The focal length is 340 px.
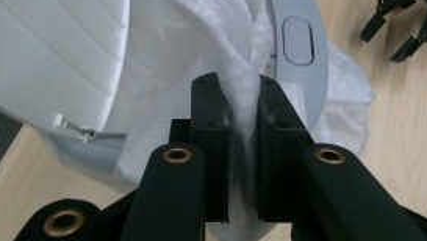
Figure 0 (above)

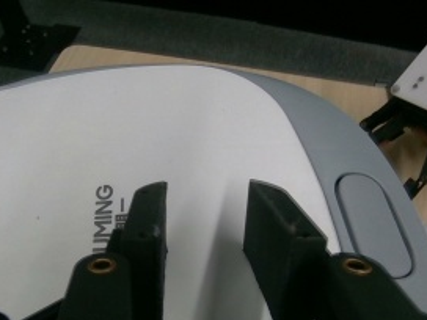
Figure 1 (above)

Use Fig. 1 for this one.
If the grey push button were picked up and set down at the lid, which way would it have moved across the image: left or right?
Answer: left
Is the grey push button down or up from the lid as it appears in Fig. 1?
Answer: down
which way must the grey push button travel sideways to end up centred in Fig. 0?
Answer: left
